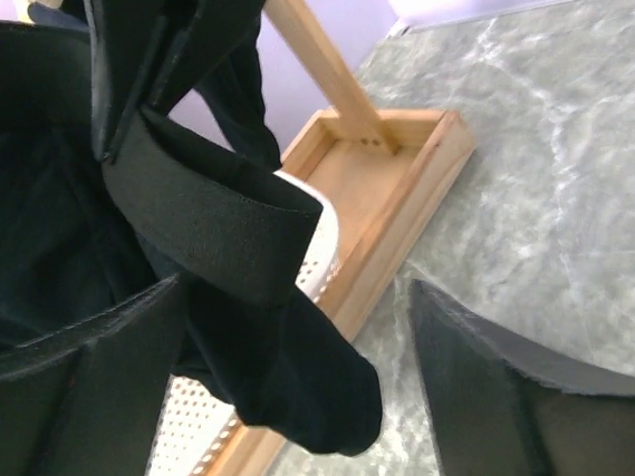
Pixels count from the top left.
camera depth of pixel column 114, row 318 (inches): 4.1
camera depth of pixel column 248, row 274 (inches): 5.6
camera depth of pixel column 528, row 34 (inches): 21.0
